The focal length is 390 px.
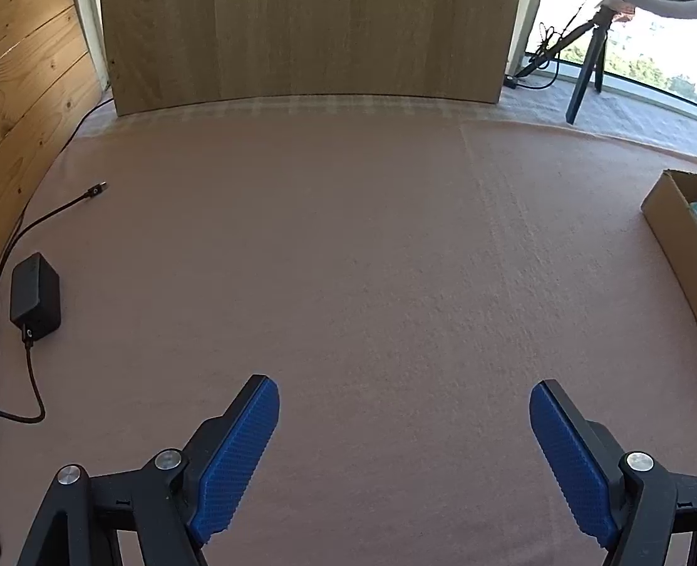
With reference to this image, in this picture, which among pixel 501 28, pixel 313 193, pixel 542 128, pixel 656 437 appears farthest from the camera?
pixel 542 128

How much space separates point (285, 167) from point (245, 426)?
327 millimetres

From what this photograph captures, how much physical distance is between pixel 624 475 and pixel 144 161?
486 millimetres

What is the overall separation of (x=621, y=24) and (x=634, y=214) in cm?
44.8

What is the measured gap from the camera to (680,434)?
0.214m

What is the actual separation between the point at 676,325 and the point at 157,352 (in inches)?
18.15

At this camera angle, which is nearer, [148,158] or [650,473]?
[650,473]

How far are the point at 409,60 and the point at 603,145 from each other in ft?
0.964

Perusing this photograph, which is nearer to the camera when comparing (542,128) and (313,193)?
(313,193)

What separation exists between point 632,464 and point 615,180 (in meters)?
0.454

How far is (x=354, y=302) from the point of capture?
0.960 feet

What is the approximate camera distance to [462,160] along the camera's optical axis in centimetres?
38.8

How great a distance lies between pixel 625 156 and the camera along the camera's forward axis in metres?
0.415

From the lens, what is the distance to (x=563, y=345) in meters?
0.268

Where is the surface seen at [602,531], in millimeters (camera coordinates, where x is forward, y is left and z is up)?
(52, -48, -50)

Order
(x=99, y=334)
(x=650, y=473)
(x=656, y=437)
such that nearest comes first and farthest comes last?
(x=650, y=473) < (x=656, y=437) < (x=99, y=334)

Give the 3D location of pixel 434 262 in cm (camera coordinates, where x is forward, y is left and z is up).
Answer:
(31.2, -7.1, 1.7)

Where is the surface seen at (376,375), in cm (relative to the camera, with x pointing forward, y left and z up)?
(26.1, -1.8, -6.4)

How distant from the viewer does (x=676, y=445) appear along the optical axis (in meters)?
0.210

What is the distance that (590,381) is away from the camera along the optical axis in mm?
249

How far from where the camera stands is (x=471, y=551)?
0.191 metres

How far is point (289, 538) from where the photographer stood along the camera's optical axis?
200 millimetres

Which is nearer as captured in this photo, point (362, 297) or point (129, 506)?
point (129, 506)
